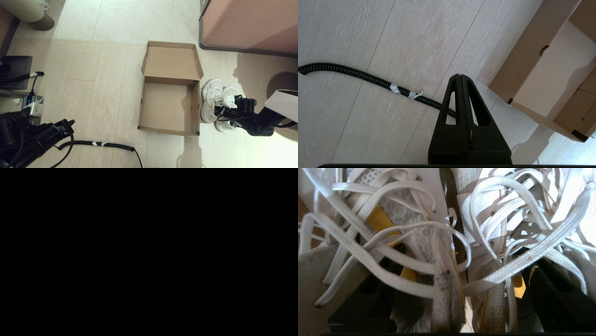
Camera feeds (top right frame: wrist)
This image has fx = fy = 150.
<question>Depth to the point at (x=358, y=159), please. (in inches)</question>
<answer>I'd say 20.3 inches.</answer>
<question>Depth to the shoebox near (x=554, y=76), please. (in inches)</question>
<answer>I'd say 20.0 inches.</answer>
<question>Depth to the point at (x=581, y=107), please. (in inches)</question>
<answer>I'd say 19.8 inches.</answer>
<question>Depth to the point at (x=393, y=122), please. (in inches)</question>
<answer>I'd say 19.2 inches.</answer>
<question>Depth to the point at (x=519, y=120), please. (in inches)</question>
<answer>I'd say 21.4 inches.</answer>
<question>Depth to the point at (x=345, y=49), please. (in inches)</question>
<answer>I'd say 15.8 inches.</answer>
